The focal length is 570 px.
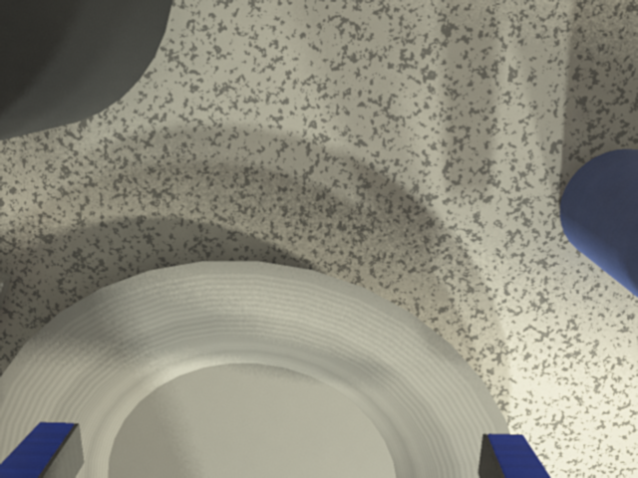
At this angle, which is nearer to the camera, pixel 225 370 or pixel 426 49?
pixel 426 49

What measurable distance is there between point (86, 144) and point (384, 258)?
8.6cm

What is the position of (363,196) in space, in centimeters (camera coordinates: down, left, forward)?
(-1.1, -1.2, 15.5)

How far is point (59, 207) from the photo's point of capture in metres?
0.159

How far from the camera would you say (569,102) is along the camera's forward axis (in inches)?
5.74

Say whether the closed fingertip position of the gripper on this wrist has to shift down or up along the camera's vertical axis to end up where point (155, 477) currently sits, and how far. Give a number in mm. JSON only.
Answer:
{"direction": "down", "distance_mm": 22}

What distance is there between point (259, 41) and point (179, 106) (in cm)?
2.7

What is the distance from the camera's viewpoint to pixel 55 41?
92 mm

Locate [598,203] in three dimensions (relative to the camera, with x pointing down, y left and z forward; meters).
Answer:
(-0.008, -0.064, 0.132)

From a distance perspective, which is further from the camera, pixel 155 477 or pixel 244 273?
pixel 155 477

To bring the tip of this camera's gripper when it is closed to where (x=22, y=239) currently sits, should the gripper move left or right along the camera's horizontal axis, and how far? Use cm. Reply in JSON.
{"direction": "left", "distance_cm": 7.4}

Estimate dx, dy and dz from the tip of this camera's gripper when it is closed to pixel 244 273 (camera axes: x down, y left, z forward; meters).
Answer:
(-0.044, 0.009, 0.003)

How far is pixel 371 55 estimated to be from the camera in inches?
5.67

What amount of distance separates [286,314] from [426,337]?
37mm

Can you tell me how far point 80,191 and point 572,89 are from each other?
0.434 feet

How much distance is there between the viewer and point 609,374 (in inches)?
6.63

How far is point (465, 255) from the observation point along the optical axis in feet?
0.522

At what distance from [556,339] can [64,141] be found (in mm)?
148

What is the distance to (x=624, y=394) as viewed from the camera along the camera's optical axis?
0.559 ft

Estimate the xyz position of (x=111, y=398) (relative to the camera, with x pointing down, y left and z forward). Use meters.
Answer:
(0.047, 0.061, 0.168)

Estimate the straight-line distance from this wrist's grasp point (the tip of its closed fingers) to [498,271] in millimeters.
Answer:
76

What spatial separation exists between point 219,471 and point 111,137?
0.105 m

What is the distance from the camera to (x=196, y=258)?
0.162m

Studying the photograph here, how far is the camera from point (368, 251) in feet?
0.524
